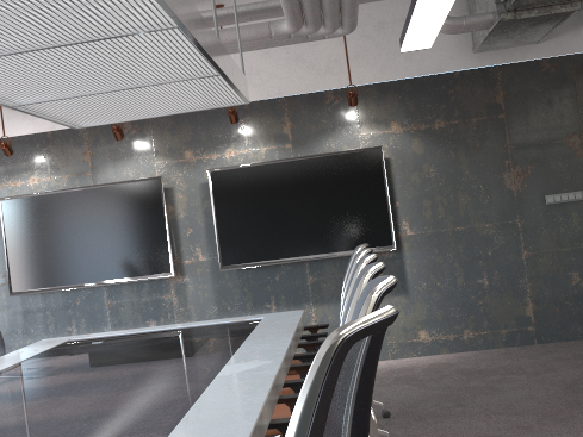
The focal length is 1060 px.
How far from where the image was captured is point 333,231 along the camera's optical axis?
977cm

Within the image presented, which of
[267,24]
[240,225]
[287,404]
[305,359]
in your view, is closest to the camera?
[287,404]

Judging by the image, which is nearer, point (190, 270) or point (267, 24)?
point (267, 24)

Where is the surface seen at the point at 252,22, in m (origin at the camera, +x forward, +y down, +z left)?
(9.92, -1.85, 0.37)

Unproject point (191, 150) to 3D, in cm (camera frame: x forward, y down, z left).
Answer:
(996, -64, 95)

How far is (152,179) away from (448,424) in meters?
4.20

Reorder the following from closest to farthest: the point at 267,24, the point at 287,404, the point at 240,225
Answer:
the point at 287,404
the point at 267,24
the point at 240,225

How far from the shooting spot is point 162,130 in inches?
392

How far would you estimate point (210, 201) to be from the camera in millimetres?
9946

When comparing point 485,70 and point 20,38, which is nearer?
point 20,38

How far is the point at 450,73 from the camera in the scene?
983cm

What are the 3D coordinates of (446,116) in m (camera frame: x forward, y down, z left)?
(9.84, -0.93, -1.40)

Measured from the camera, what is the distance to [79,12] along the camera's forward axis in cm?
419

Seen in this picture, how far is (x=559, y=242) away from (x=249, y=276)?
2791mm

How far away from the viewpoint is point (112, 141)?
9992 millimetres

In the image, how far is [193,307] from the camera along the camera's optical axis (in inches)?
392

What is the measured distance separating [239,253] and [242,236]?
16cm

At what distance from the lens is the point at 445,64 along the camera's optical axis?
9.84 m

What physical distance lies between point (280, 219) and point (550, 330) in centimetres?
259

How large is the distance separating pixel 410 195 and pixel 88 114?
3525mm

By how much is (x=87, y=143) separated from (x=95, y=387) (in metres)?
5.69

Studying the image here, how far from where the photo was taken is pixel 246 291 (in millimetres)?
9928

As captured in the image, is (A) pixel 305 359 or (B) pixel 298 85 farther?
(B) pixel 298 85
